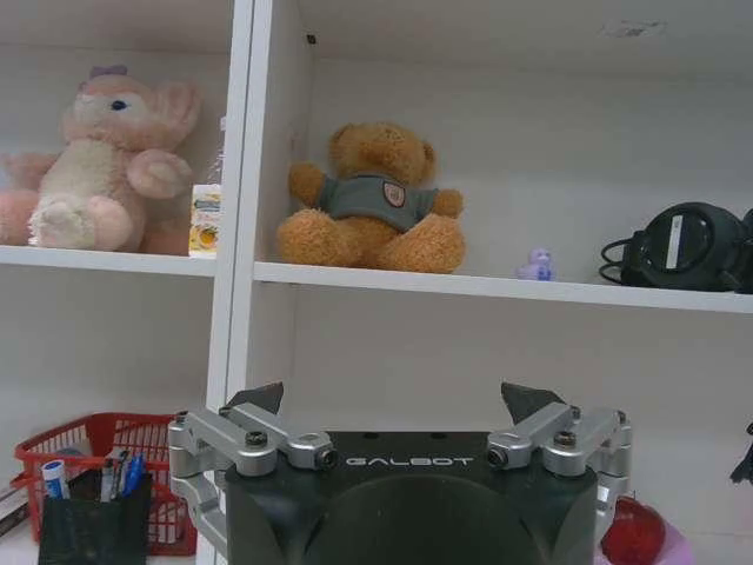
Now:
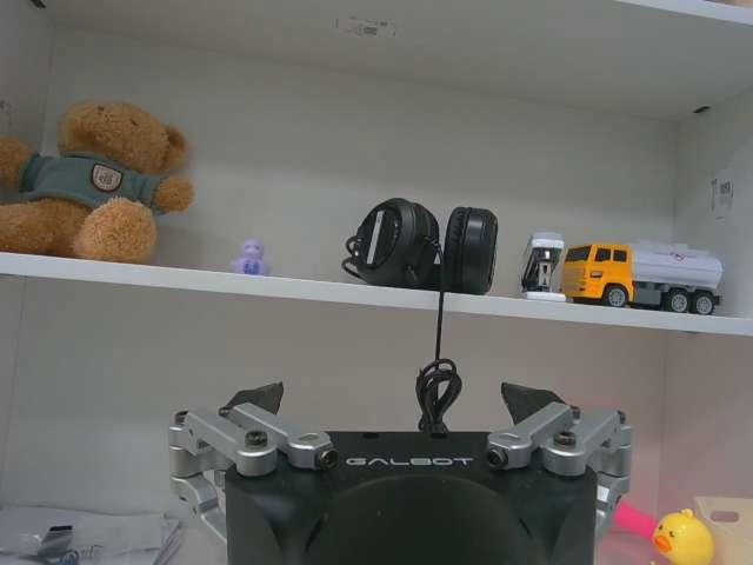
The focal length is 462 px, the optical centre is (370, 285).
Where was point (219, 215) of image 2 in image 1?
[464, 222]
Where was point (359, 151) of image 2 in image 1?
[595, 152]
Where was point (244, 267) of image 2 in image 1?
[538, 274]
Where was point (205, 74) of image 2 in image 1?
[446, 89]
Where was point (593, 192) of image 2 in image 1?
out of view
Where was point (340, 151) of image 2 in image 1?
[577, 153]
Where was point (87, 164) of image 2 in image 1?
[377, 182]
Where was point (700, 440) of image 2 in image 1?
out of view
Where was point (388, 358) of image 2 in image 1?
[630, 356]
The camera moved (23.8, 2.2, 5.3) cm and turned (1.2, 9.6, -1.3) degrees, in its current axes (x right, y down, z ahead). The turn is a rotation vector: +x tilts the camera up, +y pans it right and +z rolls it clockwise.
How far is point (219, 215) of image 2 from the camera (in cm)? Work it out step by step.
Same point in image 1: (464, 222)
Lens distortion: small
Corrected for the turn = (464, 222) rotated by (-1.2, -9.6, 1.3) degrees = (386, 234)
Shift in x = 386 - 219 = 167 px
Pixels from centre = 386 - 370 = 16 px
Depth = (focal length · move right - pixels from centre · move ahead) / shift = (462 · 23.8 - 16 · 5.3) / 167 = (10995.6 - 84.8) / 167 = 10910.8 / 167 = 65.3 cm
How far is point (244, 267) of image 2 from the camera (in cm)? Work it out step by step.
Same point in image 1: (538, 274)
Lens distortion: small
Corrected for the turn = (538, 274) rotated by (-1.2, -9.6, 1.3) degrees = (455, 287)
Shift in x = 455 - 244 = 211 px
Pixels from centre = 455 - 370 = 85 px
Depth = (focal length · move right - pixels from centre · move ahead) / shift = (462 · 23.8 - 85 · 5.3) / 211 = (10995.6 - 450.5) / 211 = 10545.1 / 211 = 50.0 cm
